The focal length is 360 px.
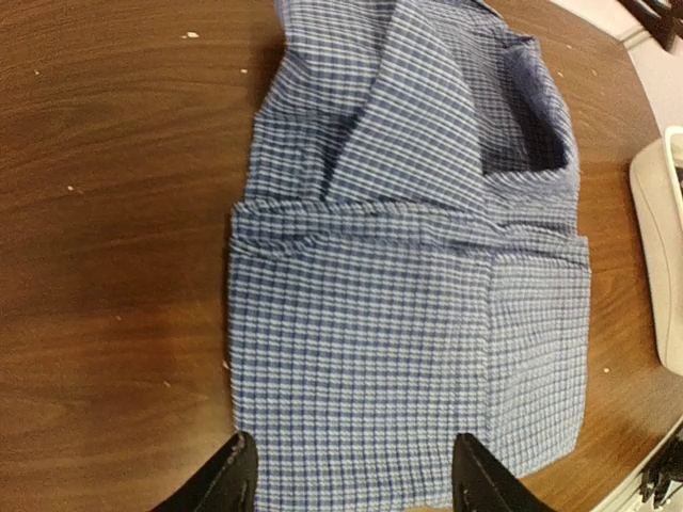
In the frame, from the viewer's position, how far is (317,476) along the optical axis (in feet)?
0.603

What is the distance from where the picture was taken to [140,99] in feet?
0.650

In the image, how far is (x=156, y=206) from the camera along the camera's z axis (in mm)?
197

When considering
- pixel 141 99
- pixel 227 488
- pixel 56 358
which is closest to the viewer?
pixel 227 488

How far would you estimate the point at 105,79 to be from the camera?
0.190 meters

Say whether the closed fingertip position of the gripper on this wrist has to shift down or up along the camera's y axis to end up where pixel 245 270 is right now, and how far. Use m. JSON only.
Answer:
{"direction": "up", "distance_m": 0.051}

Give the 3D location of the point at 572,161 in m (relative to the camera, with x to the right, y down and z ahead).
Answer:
(0.176, -0.083, 0.238)

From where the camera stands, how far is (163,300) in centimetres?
19.3

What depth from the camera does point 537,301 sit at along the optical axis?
0.837 feet

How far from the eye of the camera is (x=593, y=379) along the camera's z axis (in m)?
0.308

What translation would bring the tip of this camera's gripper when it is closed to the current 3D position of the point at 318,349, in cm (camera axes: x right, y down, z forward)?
(-1.9, -0.6, 10.6)

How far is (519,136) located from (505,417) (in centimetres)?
23.7

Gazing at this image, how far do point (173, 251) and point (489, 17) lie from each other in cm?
36.7

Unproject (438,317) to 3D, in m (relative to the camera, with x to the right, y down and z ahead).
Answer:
(0.054, 0.031, 0.217)

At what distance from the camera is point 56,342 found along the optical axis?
0.166m

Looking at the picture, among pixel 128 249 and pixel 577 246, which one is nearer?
pixel 128 249

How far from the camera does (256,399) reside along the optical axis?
0.608ft

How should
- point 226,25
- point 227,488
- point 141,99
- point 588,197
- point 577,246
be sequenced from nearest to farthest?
point 227,488 < point 141,99 < point 226,25 < point 577,246 < point 588,197

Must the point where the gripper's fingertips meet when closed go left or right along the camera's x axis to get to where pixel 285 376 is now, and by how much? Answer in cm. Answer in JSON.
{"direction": "left", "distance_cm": 3.7}

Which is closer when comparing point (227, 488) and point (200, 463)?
point (227, 488)

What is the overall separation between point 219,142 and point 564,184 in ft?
0.849

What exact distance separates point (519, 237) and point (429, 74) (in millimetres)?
140

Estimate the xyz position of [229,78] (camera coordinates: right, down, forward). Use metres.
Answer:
(-0.085, -0.133, 0.220)

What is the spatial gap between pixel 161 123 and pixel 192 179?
0.157ft

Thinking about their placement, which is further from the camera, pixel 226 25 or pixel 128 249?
pixel 226 25

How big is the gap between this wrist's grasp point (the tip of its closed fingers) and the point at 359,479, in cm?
12.1

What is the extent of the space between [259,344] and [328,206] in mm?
90
